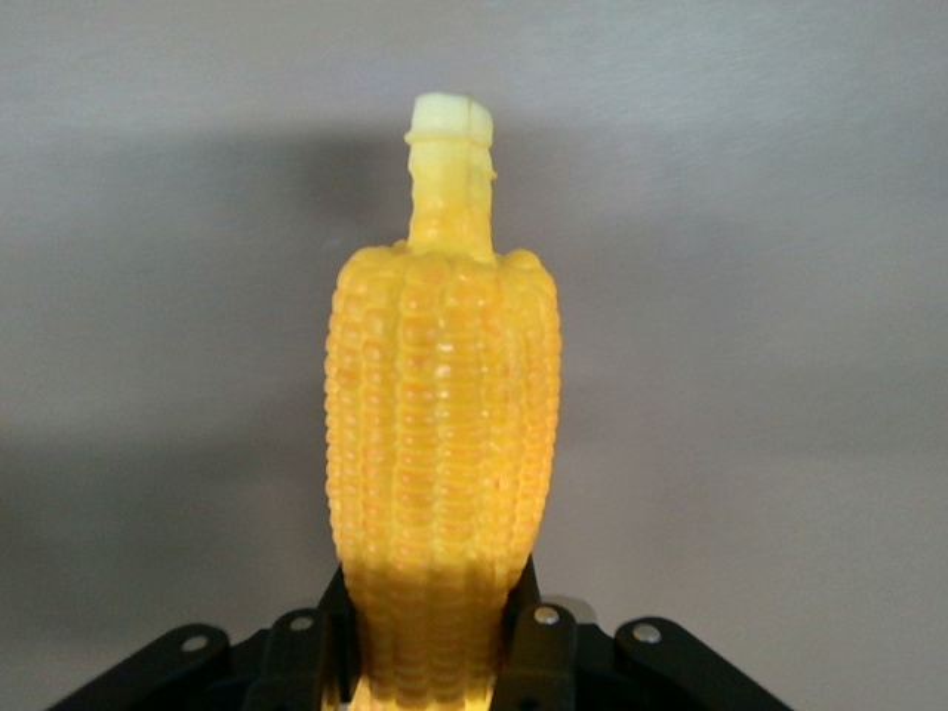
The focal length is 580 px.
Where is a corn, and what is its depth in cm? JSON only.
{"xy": [442, 347], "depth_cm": 10.1}
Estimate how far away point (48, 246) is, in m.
0.225
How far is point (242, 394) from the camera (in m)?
0.244
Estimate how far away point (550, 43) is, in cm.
18.8
